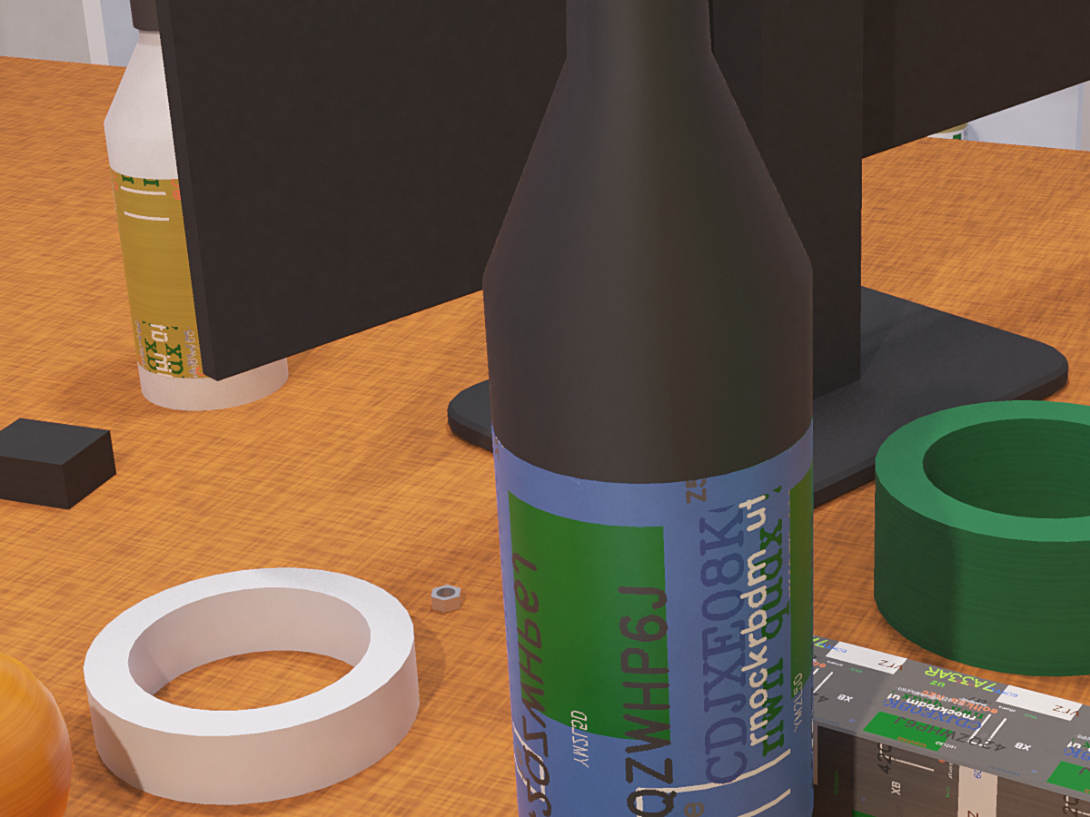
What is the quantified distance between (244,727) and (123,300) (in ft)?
1.45

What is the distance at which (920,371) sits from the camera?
86.9 cm

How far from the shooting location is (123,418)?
89.3cm

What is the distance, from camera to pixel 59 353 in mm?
964

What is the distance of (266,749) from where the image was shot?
2.036ft

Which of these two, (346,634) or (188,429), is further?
(188,429)

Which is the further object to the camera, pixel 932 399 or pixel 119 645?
pixel 932 399

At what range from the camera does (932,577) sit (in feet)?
2.21

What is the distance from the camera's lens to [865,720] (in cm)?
57.4

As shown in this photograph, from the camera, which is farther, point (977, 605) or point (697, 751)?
point (977, 605)

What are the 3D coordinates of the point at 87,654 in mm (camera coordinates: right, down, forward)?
(-143, 77, 665)

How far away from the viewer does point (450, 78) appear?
0.72 metres

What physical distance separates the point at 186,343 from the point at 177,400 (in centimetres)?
2.8

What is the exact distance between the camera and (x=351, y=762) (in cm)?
63.6

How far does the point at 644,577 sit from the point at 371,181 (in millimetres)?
267

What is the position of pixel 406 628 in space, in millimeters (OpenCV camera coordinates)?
(-44, 70, 669)

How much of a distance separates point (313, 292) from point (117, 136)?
7.67 inches
